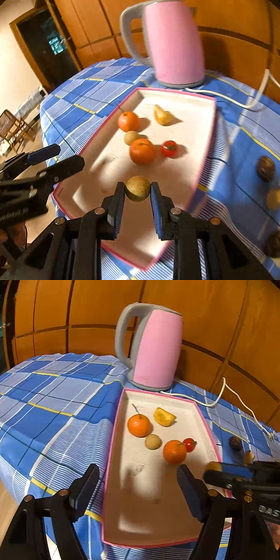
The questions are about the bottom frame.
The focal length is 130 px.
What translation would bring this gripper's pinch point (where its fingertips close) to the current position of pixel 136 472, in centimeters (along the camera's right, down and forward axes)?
(-0.2, 3.3, 6.0)

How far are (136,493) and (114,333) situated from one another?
591 millimetres

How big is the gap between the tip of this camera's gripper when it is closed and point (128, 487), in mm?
64

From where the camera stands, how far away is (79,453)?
0.629 ft

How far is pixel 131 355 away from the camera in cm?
33.2

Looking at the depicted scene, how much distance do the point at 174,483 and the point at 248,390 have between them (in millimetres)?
538

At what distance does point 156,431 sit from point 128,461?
0.09 meters

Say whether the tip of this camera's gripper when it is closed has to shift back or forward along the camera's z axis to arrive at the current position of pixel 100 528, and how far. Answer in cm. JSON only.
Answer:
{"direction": "back", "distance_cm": 2.5}

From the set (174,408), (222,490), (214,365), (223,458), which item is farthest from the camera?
(214,365)

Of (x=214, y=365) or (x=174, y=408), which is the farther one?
(x=214, y=365)

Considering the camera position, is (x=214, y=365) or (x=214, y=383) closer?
(x=214, y=365)

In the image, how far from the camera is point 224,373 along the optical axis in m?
0.44

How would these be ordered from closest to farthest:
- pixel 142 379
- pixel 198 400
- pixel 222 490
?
1. pixel 222 490
2. pixel 142 379
3. pixel 198 400

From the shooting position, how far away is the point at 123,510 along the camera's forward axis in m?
0.14

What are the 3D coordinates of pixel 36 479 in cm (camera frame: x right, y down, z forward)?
(-15.4, 8.6, 13.8)

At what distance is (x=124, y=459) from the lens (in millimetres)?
199

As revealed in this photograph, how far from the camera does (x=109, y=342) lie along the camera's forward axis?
51.9cm

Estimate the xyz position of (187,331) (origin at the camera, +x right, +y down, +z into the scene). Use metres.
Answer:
(0.174, -0.334, 0.390)

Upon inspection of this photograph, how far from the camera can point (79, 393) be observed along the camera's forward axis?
319mm

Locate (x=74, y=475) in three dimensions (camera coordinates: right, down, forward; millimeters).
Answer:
(-95, 78, 162)

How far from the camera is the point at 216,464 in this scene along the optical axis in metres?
0.15

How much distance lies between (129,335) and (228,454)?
54.2 cm

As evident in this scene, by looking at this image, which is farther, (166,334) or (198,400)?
(198,400)

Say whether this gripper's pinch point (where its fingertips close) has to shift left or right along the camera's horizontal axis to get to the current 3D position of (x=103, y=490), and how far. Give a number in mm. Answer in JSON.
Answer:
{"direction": "left", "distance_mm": 40}

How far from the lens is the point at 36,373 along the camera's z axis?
383mm

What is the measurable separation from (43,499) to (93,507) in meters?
0.07

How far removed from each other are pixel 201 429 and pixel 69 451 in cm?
27.0
